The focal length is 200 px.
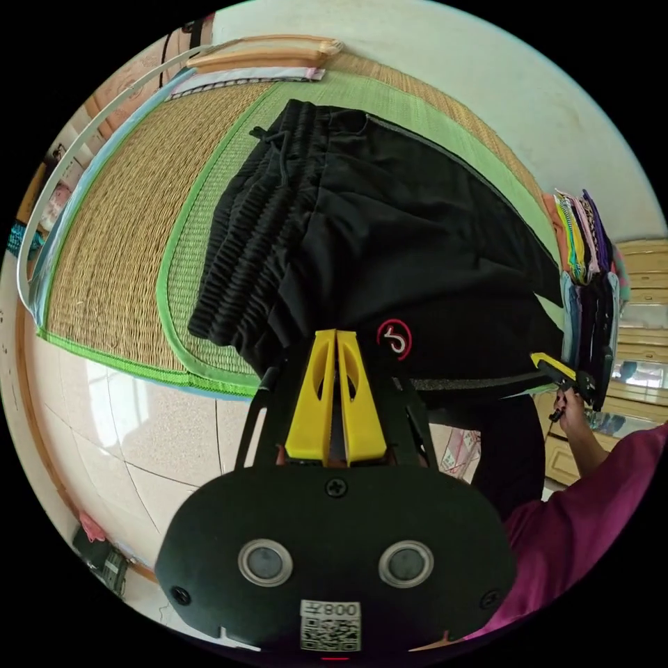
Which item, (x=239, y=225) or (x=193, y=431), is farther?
(x=193, y=431)

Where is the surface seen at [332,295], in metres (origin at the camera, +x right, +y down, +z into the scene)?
(-0.007, -0.059, 0.257)

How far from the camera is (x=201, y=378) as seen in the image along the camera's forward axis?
0.22 meters

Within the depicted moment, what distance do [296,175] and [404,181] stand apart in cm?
21.6

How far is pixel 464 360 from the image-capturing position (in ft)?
1.08

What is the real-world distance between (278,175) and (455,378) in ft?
1.49

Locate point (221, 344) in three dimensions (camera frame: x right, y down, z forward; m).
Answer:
(-0.140, 0.007, 0.211)

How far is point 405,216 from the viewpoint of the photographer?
0.27 meters

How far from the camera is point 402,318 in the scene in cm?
28.9

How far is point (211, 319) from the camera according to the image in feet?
0.66

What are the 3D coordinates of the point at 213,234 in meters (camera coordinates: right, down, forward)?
(-0.171, -0.144, 0.213)

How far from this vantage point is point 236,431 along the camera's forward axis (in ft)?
2.97

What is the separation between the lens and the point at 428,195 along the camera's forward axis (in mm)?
310

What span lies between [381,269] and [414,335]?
0.375 ft

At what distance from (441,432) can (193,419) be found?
1.68 m

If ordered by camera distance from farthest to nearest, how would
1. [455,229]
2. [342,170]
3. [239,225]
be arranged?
1. [455,229]
2. [342,170]
3. [239,225]

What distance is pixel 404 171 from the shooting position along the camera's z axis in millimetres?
298

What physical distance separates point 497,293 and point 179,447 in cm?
160.6

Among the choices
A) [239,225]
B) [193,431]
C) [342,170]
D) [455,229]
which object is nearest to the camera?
[239,225]

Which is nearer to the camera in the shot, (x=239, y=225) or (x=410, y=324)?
(x=239, y=225)

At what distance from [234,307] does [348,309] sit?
14.9 cm

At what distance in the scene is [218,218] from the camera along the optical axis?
0.21 m

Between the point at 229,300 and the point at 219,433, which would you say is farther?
the point at 219,433
